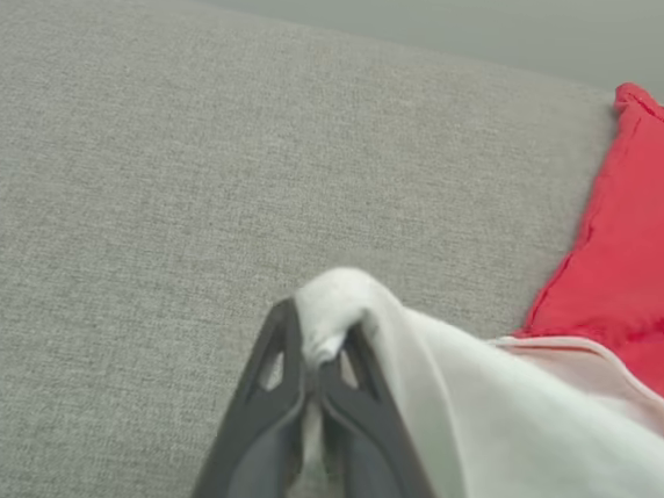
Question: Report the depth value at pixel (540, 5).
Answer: 24.3 in.

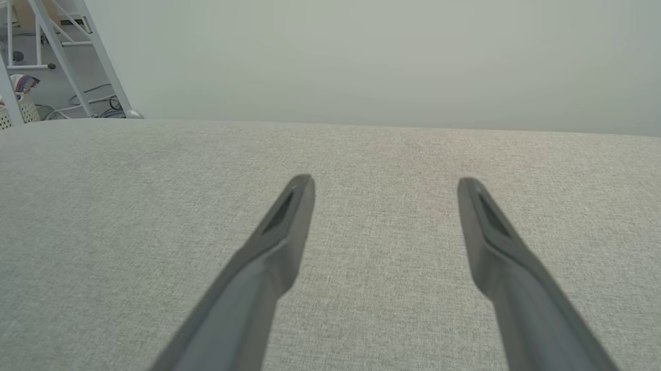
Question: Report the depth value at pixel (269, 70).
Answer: 27.4 in.

